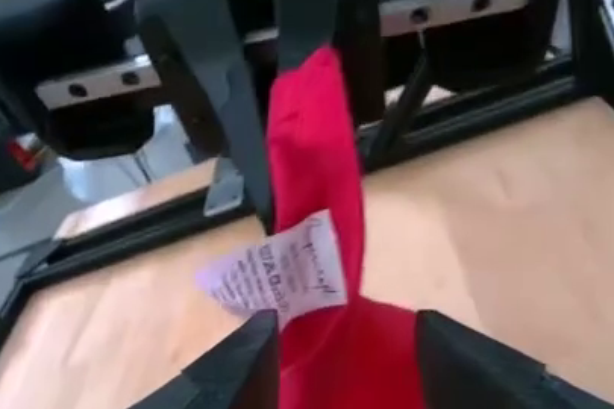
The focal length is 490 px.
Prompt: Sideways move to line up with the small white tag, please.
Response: 1.6 cm left, more or less.

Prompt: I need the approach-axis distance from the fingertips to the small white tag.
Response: Approx. 1.0 cm.

